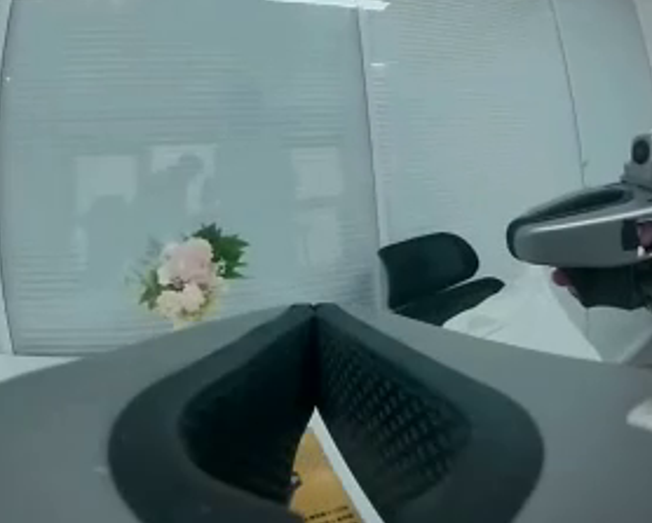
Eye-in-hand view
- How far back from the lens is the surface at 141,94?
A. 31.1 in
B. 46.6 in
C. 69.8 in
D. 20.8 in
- A
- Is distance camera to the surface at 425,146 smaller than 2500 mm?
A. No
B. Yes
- B
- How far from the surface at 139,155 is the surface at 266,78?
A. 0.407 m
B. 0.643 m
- A
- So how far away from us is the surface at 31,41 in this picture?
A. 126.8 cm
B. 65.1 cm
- B
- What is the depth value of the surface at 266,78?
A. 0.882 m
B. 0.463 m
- A
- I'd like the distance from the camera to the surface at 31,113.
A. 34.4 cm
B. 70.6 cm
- B
